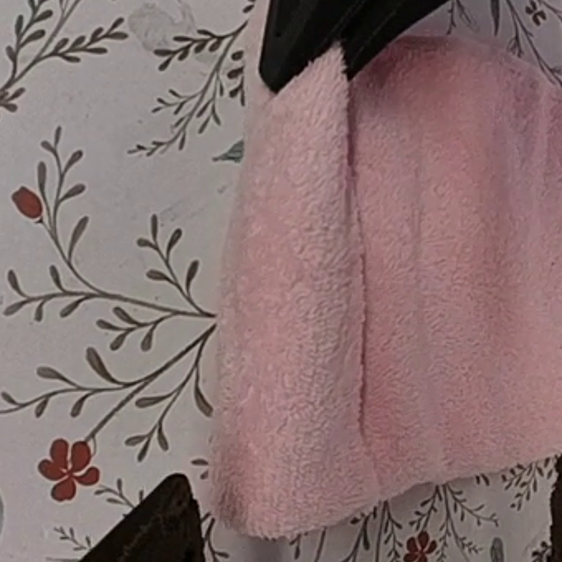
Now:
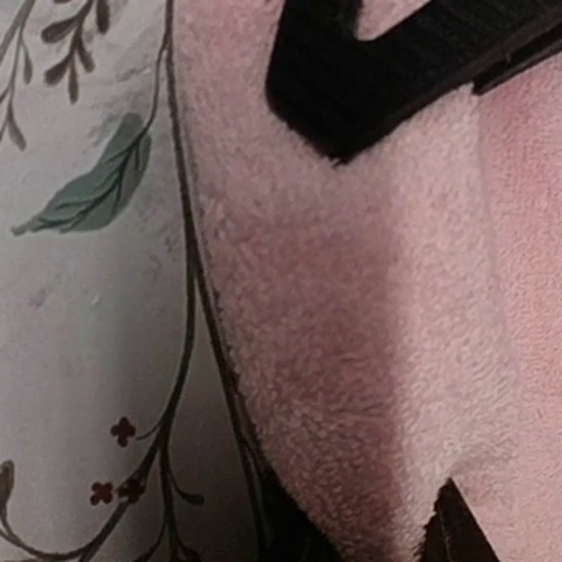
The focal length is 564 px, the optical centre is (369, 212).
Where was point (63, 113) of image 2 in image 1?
[238, 110]
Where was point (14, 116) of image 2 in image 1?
[215, 110]
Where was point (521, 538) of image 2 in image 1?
[506, 403]
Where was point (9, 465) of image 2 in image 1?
[196, 262]
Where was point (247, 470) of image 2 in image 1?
hidden
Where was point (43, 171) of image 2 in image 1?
[228, 134]
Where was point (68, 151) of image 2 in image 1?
[240, 127]
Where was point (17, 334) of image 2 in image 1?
[210, 203]
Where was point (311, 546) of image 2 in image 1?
on the gripper
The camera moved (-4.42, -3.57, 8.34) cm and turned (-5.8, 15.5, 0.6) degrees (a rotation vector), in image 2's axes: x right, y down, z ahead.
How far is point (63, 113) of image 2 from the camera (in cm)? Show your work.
In image 1: (238, 110)
Lens distortion: too large to triangulate
Depth by eye ≈ 7.6 cm
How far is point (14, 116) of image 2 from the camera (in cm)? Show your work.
In image 1: (215, 110)
Lens distortion: too large to triangulate
Depth by eye ≈ 7.1 cm
